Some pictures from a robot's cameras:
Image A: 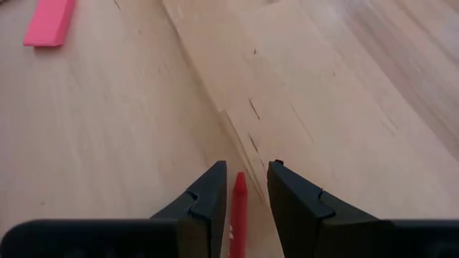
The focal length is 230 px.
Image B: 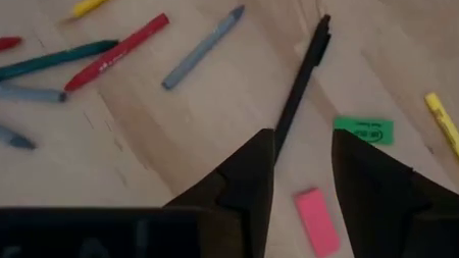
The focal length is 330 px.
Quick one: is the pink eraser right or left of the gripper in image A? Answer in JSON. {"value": "left"}
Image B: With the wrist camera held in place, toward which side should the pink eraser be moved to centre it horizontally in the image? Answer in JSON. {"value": "left"}
